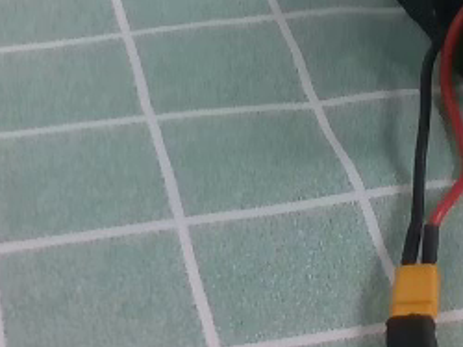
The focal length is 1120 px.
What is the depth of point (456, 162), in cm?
30.1
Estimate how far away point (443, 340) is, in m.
0.258
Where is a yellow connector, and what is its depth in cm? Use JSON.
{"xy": [415, 282], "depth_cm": 26.4}
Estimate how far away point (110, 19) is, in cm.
34.3
